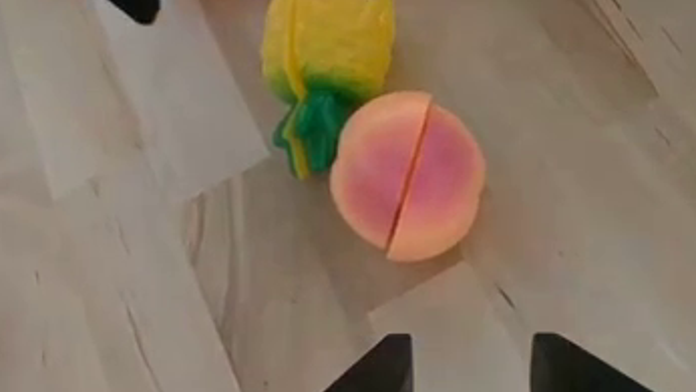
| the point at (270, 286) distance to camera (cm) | 24.5 |
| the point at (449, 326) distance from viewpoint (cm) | 22.0 |
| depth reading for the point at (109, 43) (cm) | 31.9 |
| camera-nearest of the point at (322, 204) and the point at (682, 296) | point at (682, 296) |
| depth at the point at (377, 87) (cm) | 24.8 |
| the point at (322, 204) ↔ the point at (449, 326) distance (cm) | 6.9 |
